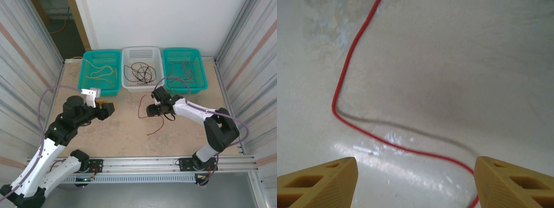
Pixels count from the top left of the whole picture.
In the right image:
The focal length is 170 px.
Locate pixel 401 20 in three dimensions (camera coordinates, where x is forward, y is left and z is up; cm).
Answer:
(15.0, 1.1, 7.3)

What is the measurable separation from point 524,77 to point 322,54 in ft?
0.599

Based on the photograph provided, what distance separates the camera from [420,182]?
0.156 metres

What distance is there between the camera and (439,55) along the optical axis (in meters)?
0.147

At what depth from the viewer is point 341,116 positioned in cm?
16.5

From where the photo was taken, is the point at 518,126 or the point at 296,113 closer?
the point at 518,126

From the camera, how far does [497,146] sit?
0.142 metres

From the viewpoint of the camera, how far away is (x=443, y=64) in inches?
5.77

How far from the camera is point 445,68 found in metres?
0.146

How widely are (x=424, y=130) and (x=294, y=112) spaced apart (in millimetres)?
135

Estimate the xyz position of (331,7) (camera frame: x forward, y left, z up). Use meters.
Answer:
(0.161, 0.080, 0.091)

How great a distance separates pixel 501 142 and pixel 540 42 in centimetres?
8.5

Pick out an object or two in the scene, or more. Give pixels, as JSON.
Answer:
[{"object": "red cable", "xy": [354, 43]}]

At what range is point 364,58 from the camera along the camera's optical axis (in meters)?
0.158

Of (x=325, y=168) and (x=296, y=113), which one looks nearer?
(x=325, y=168)

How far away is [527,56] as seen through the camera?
135 mm

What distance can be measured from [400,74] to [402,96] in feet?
0.067

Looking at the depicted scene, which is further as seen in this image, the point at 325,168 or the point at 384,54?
the point at 384,54
